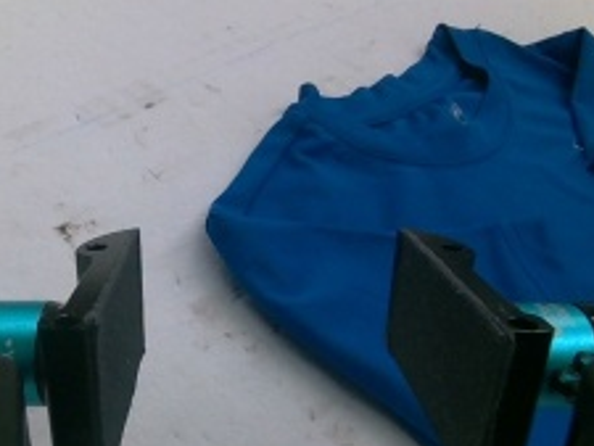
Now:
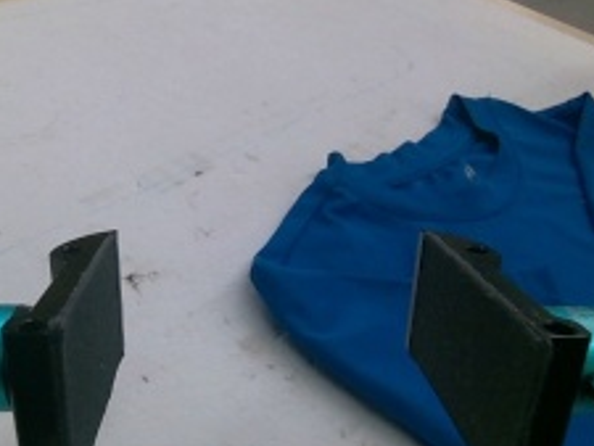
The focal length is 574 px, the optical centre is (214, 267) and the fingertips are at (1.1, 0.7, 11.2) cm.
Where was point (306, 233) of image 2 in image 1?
[273, 177]
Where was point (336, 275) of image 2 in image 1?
[306, 227]
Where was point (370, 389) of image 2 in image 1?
[344, 362]
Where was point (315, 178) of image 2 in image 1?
[284, 113]
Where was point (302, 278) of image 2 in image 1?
[267, 230]
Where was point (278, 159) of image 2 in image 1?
[242, 91]
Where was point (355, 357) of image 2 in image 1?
[326, 325]
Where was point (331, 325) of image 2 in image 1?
[299, 287]
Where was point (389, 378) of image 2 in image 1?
[364, 351]
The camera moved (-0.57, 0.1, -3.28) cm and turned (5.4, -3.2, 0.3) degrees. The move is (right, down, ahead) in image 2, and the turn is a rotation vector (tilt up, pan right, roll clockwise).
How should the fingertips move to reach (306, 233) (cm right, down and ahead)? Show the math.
Same point in image 1: (273, 177)
Lens distortion: small
With the camera's turn undone = (273, 177) rotated by (-5.4, 3.2, -0.3) degrees = (305, 231)
Disparity in y = 231 - 233 = -2 px, too small to triangulate
Depth: about 24.2 cm
Right of the camera = (x - centre x) * depth / focal length = (306 - 214) * 24.2 / 574 = 3.9 cm
Down from the camera = (y - centre y) * depth / focal length = (233 - 267) * 24.2 / 574 = -1.4 cm
From the fingertips = (right, down, depth) - fingertips = (3.9, -1.4, 24.2) - (1.1, 0.7, 11.2) = (2.8, -2.1, 13.0) cm
Is that point where the fingertips would close? no
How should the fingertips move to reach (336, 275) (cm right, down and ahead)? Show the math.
Same point in image 1: (306, 227)
Lens distortion: small
With the camera's turn undone = (306, 227) rotated by (-5.4, 3.2, -0.3) degrees = (339, 280)
Disparity in y = 280 - 275 = 5 px, too small to triangulate
Depth: about 22.3 cm
Right of the camera = (x - centre x) * depth / focal length = (336 - 214) * 22.3 / 574 = 4.7 cm
Down from the camera = (y - centre y) * depth / focal length = (275 - 267) * 22.3 / 574 = 0.3 cm
From the fingertips = (right, down, depth) - fingertips = (4.7, 0.3, 22.3) - (1.1, 0.7, 11.2) = (3.6, -0.4, 11.1) cm
Is that point where the fingertips would close? no
